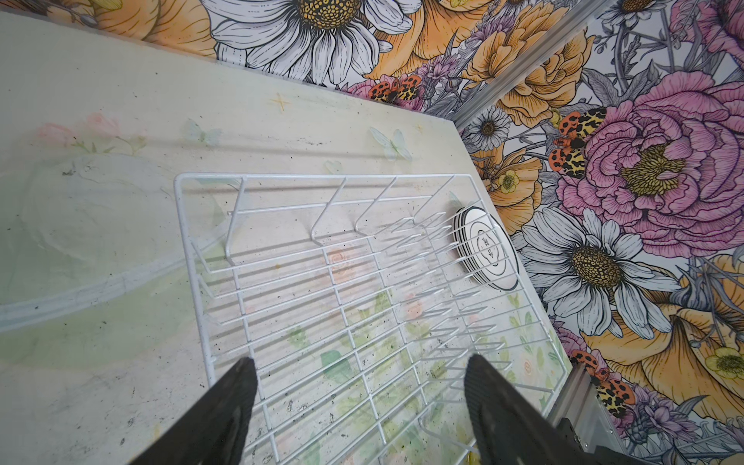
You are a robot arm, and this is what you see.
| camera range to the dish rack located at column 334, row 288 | 338 mm |
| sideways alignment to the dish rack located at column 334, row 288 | left by 33 mm |
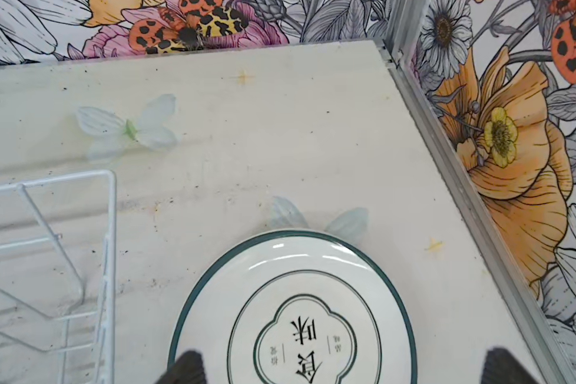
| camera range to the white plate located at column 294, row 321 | 314 mm |
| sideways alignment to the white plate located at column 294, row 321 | left by 37 mm |
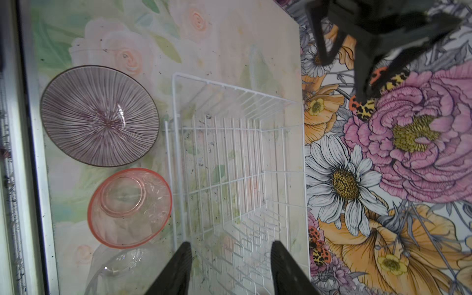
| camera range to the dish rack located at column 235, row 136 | 411 mm |
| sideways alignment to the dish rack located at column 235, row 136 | right by 14 mm |
